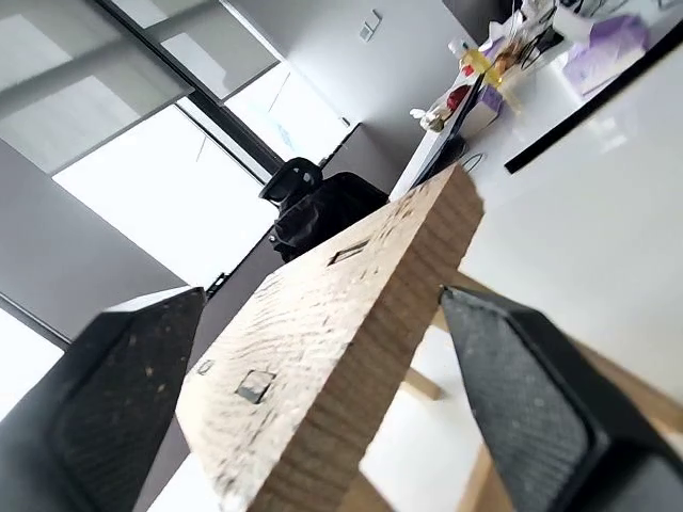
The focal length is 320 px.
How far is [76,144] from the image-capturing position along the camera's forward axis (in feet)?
5.217

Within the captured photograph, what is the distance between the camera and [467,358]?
3.31 inches

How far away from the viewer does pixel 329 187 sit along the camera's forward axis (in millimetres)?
1043

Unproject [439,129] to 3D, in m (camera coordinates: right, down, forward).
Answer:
(0.399, -0.541, 1.199)

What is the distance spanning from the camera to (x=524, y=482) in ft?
0.212

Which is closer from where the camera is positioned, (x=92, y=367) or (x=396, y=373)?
(x=92, y=367)

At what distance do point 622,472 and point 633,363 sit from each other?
26.1 centimetres

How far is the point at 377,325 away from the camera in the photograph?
3.95 inches

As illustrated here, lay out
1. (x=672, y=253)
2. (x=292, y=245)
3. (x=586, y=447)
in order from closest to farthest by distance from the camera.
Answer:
1. (x=586, y=447)
2. (x=672, y=253)
3. (x=292, y=245)

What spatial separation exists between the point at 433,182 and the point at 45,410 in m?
0.134

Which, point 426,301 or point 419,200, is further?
point 419,200

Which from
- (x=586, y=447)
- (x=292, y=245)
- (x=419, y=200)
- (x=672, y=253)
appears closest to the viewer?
(x=586, y=447)

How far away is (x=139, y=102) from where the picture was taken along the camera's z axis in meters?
1.819

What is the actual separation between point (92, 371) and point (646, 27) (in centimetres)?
83.8

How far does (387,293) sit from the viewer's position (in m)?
0.102

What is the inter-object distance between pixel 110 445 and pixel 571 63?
787mm

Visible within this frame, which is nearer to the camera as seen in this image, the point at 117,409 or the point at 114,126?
the point at 117,409

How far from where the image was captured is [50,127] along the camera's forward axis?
155.0cm

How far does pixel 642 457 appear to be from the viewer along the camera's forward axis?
1.81 inches

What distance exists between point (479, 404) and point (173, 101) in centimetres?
234.9

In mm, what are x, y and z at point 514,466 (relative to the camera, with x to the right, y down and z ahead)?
(38, 40, 67)

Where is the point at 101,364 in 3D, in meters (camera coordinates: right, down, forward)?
(-0.043, 0.017, 0.062)
